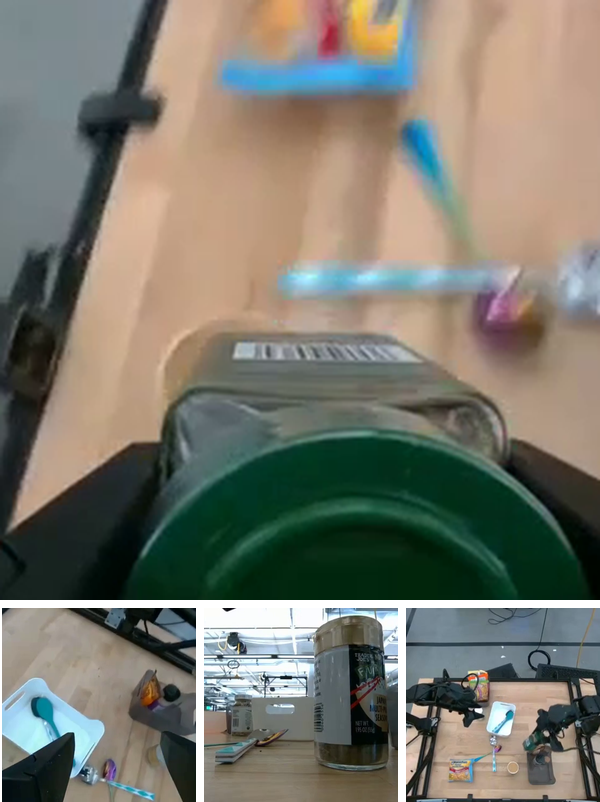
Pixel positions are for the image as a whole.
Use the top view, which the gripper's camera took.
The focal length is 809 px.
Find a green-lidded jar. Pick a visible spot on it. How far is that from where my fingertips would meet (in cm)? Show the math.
Where the fingertips would meet: pixel (319, 473), depth ≈ 10.9 cm
Green-lidded jar: pixel (351, 568), depth ≈ 6.9 cm
Ahead = object depth - fingertip depth = 6.9 - 10.9 = -4.0 cm
Right of the fingertips ≈ -0.1 cm
Down from the fingertips ≈ 0.1 cm
Total distance = √(ahead² + right² + down²) = √((-4.0)² + (-0.1)² + 0.1²) = 4.0 cm
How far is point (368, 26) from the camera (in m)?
0.470
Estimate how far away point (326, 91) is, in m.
0.487
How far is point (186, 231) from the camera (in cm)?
51.2
